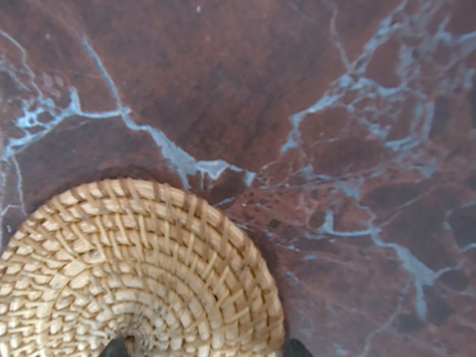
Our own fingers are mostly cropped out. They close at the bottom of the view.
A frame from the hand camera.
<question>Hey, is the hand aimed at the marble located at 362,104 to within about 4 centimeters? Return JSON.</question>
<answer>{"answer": false}</answer>
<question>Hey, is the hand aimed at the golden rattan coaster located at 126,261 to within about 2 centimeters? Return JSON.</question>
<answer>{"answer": false}</answer>
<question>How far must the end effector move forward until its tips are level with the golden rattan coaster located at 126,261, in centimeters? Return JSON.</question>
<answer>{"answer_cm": 0.8}</answer>
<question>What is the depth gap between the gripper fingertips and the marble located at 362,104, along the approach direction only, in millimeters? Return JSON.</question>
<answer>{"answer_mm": 21}</answer>
